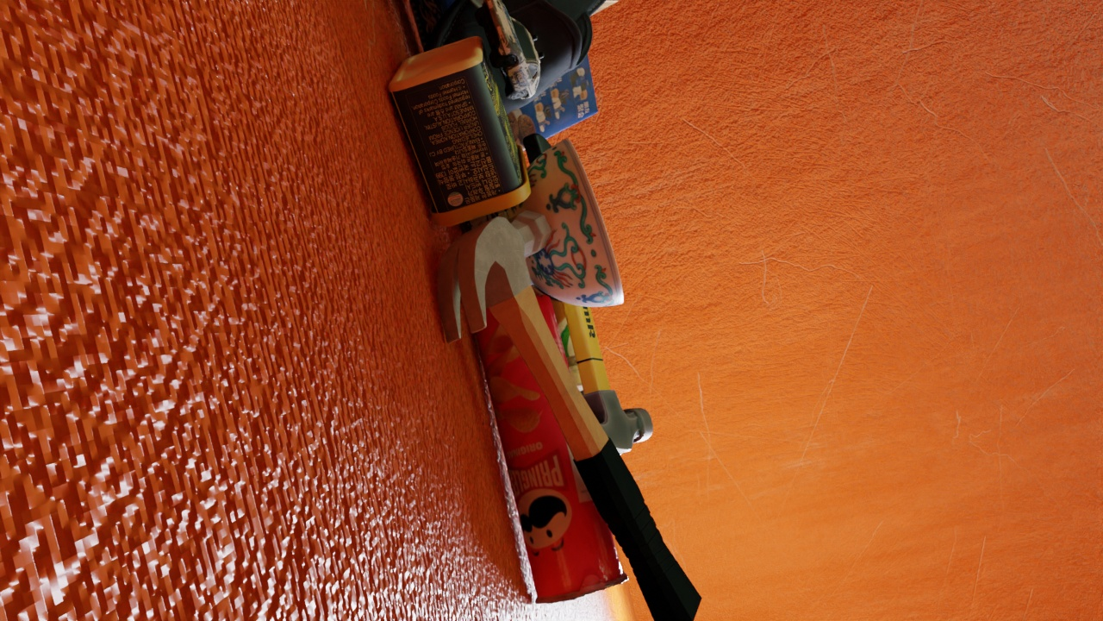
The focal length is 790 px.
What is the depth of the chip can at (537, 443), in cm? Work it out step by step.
Edges: (488, 316), (585, 595)
Real size parallel to the image plane ≈ 23.3 cm
Size in the image = √((585 - 488)² + (595 - 316)²) = 295 px
Distance from the camera = focal length · real size / size in the image = 790 · 23.3 / 295 = 62.4 cm
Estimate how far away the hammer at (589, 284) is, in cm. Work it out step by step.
Edges: (532, 134), (629, 452)
Real size parallel to the image plane ≈ 31.9 cm
Size in the image = √((629 - 532)² + (452 - 134)²) = 332 px
Distance from the camera = focal length · real size / size in the image = 790 · 31.9 / 332 = 75.9 cm
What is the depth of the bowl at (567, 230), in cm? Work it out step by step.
Edges: (531, 134), (589, 306)
Real size parallel to the image plane ≈ 15.2 cm
Size in the image = √((589 - 531)² + (306 - 134)²) = 182 px
Distance from the camera = focal length · real size / size in the image = 790 · 15.2 / 182 = 66.0 cm
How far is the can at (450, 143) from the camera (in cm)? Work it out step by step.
Edges: (432, 49), (489, 215)
Real size parallel to the image plane ≈ 13.3 cm
Size in the image = √((489 - 432)² + (215 - 49)²) = 176 px
Distance from the camera = focal length · real size / size in the image = 790 · 13.3 / 176 = 59.7 cm
